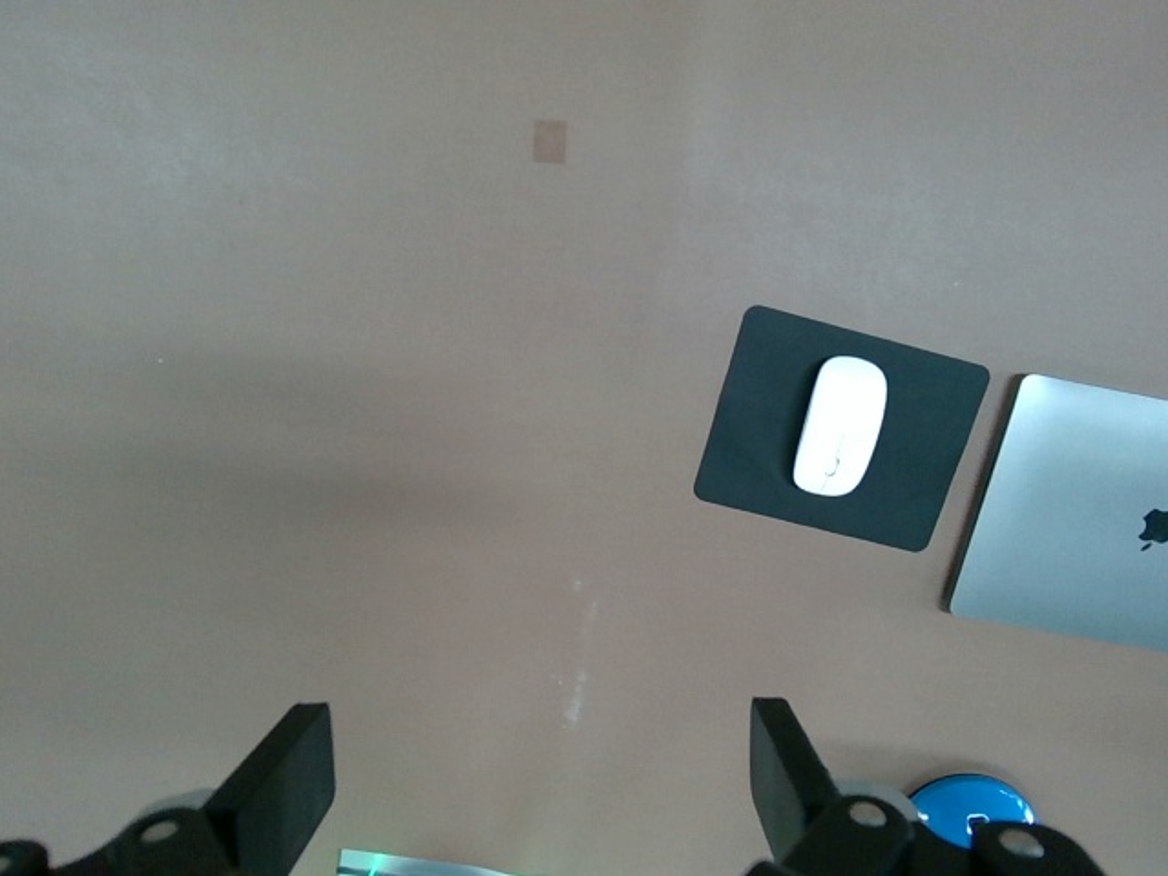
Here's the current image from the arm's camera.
1. Taking error as where the robot ended minus where it should be, in image x increasing rightward: if it should be at the laptop but ended at the mouse, is the error negative or positive?
negative
2. From the camera's view, is it untrue that the mouse is not to the right of the laptop?
no
